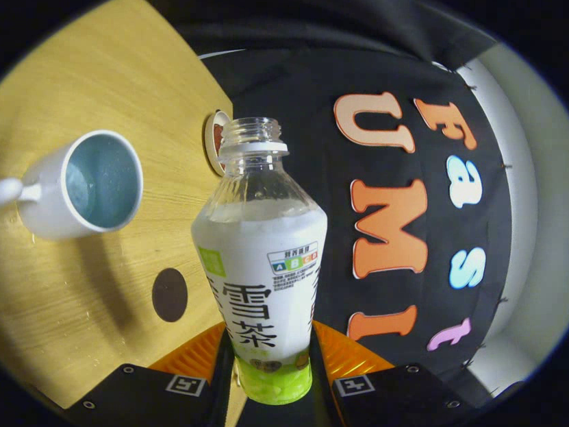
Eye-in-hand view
Which is farther out, the point at [408, 224] or the point at [172, 384]? Answer in a sentence.
The point at [408, 224] is the farther one.
If you measured from the camera, would the bottle @ [263, 262] or the point at [162, 230] be closer? Tell me briefly.
The bottle @ [263, 262].
So how far away from us is the point at [328, 358] in this picture? Tell me briefly.
Close to 0.089 meters.
Determine the distance from the bottle @ [263, 262] to the point at [162, 230]. Tell me briefly.
About 0.346 meters apart.
